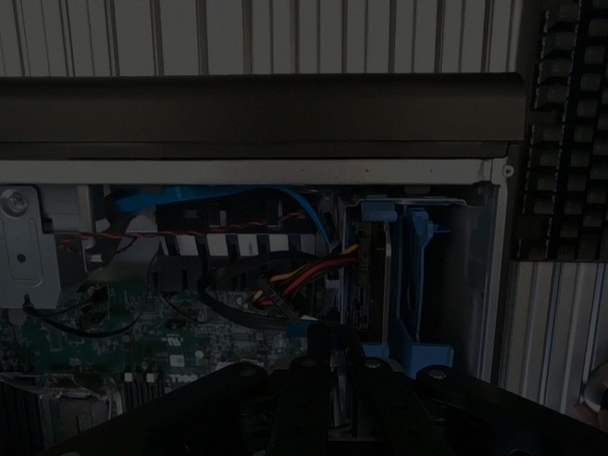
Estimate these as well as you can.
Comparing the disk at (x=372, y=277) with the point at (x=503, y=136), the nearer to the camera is the point at (x=503, y=136).
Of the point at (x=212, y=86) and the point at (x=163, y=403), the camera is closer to the point at (x=163, y=403).
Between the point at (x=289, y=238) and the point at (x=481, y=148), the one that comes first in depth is the point at (x=481, y=148).
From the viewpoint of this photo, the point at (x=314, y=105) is 0.160 m away.
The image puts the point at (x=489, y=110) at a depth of 0.159 m.
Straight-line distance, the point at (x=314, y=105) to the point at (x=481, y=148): 0.075 m.
